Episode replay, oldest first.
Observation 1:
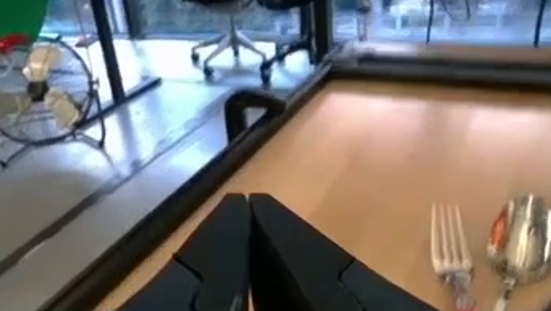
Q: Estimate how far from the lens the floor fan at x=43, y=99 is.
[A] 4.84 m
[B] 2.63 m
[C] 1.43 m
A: [B] 2.63 m
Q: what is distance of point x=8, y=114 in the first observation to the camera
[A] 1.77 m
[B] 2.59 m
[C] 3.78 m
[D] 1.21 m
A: [B] 2.59 m
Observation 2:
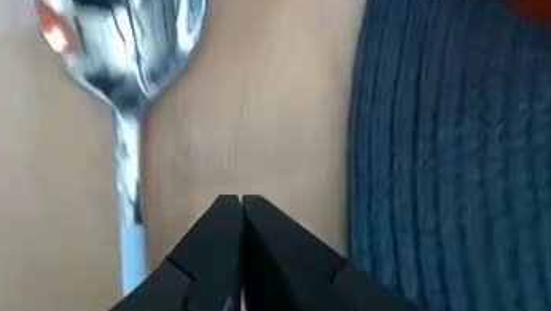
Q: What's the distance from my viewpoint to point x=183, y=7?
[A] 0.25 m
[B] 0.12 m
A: [B] 0.12 m
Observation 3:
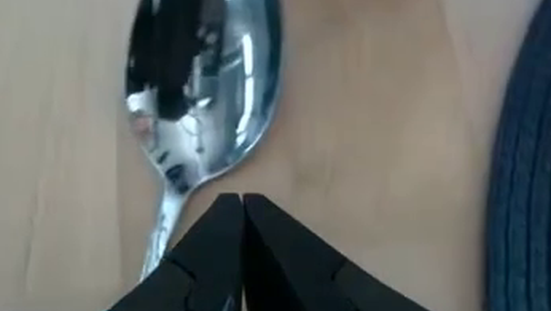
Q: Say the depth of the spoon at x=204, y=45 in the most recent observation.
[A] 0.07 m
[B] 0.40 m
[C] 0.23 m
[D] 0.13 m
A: [D] 0.13 m
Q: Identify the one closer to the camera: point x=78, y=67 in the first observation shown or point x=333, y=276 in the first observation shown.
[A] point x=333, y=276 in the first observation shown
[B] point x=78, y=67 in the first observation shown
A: [A] point x=333, y=276 in the first observation shown
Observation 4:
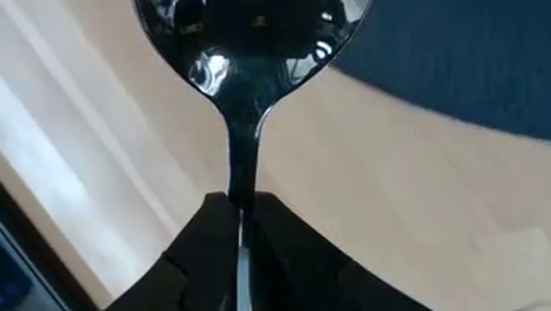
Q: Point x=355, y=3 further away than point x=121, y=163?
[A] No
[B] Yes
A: [A] No
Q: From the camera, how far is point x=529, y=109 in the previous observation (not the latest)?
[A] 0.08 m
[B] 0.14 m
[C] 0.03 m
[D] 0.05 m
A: [B] 0.14 m
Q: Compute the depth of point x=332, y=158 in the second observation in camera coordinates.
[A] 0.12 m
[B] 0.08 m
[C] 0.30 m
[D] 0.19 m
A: [A] 0.12 m
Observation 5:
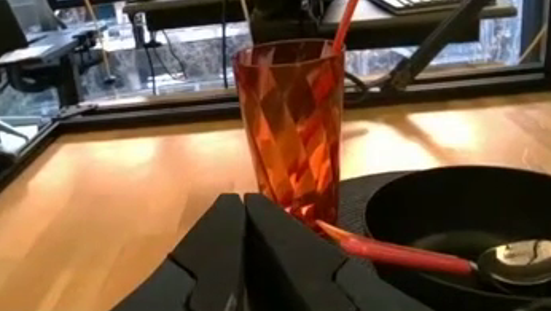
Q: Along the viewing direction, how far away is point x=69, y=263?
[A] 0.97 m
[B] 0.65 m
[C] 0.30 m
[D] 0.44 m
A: [D] 0.44 m
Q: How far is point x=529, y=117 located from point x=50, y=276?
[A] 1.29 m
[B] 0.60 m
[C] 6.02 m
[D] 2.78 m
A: [B] 0.60 m
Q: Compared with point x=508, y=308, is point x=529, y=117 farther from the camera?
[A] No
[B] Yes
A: [B] Yes
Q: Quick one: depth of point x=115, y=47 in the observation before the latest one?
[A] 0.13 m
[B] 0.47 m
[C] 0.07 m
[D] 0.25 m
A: [D] 0.25 m
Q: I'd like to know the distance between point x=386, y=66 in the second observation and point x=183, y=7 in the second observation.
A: 0.05 m
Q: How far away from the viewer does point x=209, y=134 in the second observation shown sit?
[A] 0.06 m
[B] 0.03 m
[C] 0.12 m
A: [C] 0.12 m
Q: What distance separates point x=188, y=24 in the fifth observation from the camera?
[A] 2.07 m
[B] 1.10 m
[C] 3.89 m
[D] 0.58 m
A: [B] 1.10 m
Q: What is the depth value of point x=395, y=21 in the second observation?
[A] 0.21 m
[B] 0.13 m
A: [B] 0.13 m
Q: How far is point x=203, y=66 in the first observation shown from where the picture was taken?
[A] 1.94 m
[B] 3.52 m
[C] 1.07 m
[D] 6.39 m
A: [B] 3.52 m
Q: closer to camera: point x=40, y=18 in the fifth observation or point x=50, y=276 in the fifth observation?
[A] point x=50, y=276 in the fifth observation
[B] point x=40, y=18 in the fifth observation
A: [A] point x=50, y=276 in the fifth observation
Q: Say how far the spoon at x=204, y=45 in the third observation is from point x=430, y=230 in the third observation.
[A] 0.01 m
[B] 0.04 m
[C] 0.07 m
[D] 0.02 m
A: [C] 0.07 m
